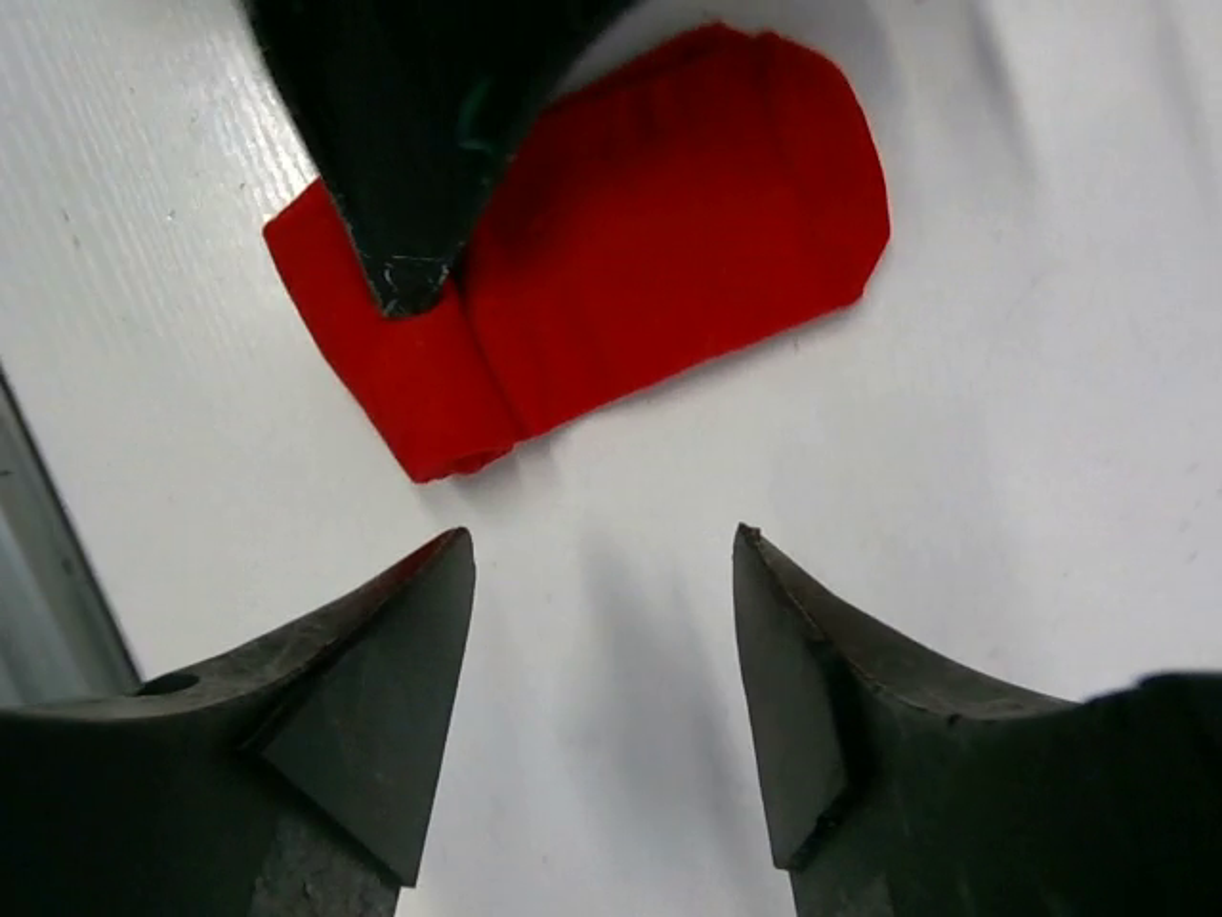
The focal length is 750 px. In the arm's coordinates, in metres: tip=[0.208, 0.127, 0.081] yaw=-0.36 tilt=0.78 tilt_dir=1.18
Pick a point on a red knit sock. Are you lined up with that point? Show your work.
Red knit sock: at (690, 209)
Where the gripper would land, going straight down: (602, 493)
Gap right in the picture ≈ 0.026 m
Gap up in the picture ≈ 0.082 m
Picture right, in the arm's axes = (cos(yaw), sin(yaw)) = (cos(-0.36), sin(-0.36)) = (0.936, -0.352)
Picture up, in the arm's axes = (-sin(yaw), cos(yaw)) = (0.352, 0.936)
Move = gap right × picture right + gap up × picture up = 0.026 × (0.936, -0.352) + 0.082 × (0.352, 0.936) = (0.053, 0.068) m
Goal = tip + move = (0.208, 0.127) + (0.053, 0.068) = (0.261, 0.195) m
Length of the move = √(0.053² + 0.068²) = 0.086 m
Lined up (within 0.02 m)? 0.086 ≥ 0.02, so no
